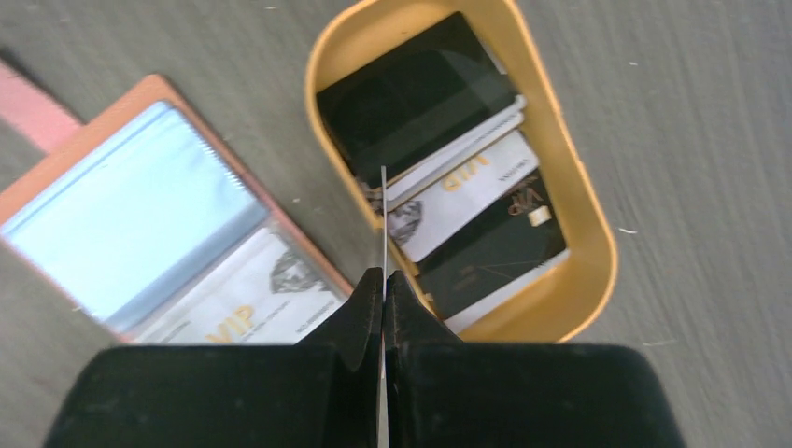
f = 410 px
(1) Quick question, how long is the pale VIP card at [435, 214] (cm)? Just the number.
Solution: 8.5
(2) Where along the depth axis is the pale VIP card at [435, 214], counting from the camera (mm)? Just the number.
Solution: 206
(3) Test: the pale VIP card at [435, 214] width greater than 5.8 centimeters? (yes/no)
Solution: No.
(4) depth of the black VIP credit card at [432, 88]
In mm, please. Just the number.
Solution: 193
